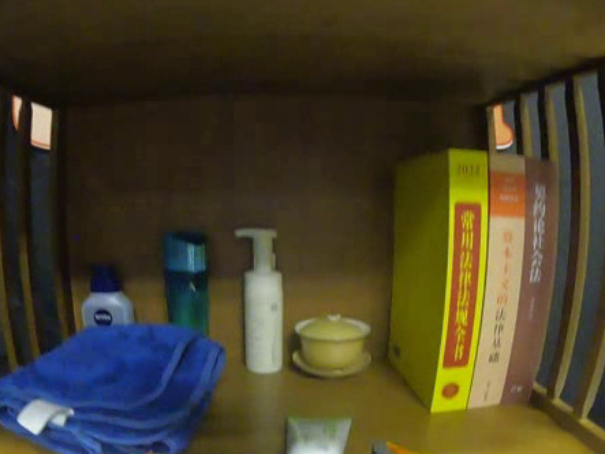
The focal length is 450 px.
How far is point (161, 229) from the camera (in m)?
0.507
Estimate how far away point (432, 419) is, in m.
0.371
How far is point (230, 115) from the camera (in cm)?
48.2
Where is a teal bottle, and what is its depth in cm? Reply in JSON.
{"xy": [186, 276], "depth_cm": 48.8}
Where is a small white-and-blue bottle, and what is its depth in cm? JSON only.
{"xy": [104, 304], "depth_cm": 49.0}
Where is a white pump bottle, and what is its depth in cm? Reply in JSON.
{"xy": [262, 304], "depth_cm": 48.7}
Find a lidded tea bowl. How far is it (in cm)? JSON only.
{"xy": [332, 342], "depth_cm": 46.1}
